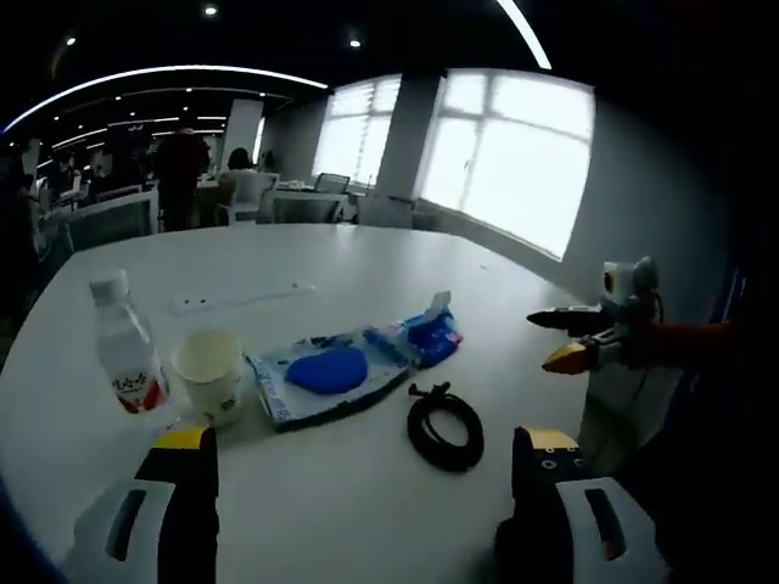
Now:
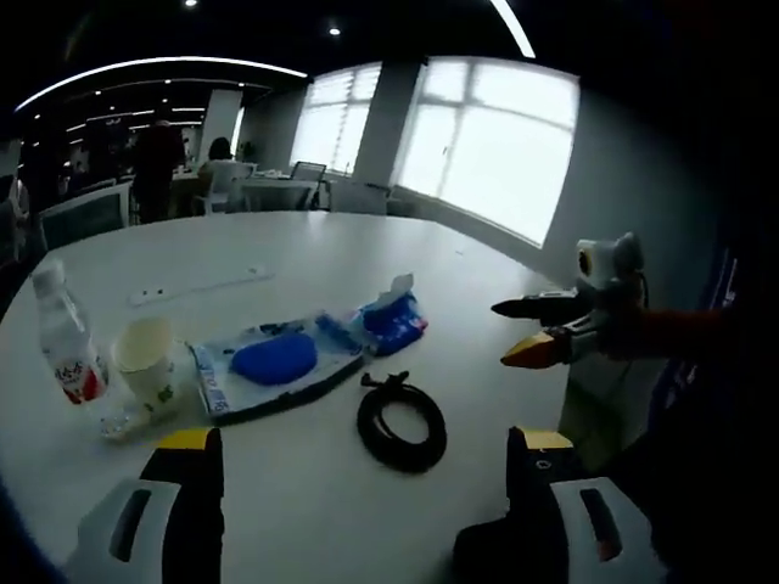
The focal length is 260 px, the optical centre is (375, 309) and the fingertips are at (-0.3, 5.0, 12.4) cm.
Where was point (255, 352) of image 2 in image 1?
[309, 363]
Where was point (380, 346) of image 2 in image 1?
[423, 359]
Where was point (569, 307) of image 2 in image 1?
[593, 320]
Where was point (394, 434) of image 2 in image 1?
[442, 438]
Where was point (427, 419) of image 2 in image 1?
[467, 424]
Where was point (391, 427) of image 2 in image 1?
[438, 432]
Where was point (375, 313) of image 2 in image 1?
[417, 328]
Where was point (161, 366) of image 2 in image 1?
[228, 378]
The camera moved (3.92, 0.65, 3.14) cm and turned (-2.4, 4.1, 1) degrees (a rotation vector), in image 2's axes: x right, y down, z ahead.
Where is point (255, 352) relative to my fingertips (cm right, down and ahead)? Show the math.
Match in image 1: (309, 363)
Lens distortion: too large to triangulate
Estimated depth ≈ 29.3 cm
Right of the camera ≈ -14.9 cm
Down from the camera ≈ 5.3 cm
From the fingertips = (right, down, depth) − fingertips = (-14.9, 5.3, 29.3) − (-0.3, 5.0, 12.4) = (-14.6, 0.3, 16.9) cm
Between the fingers? no
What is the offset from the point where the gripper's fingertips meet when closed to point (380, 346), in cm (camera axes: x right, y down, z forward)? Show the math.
Match in image 1: (423, 359)
Lens distortion: too large to triangulate
Estimated depth ≈ 36.3 cm
Right of the camera = (x − centre x) × depth ÷ focal length = (380 − 375) × 36.3 ÷ 260 = 0.7 cm
Down from the camera = (y − centre y) × depth ÷ focal length = (346 − 309) × 36.3 ÷ 260 = 5.2 cm
From the fingertips = (right, down, depth) − fingertips = (0.7, 5.2, 36.3) − (-0.3, 5.0, 12.4) = (1.0, 0.2, 23.9) cm
Between the fingers? no
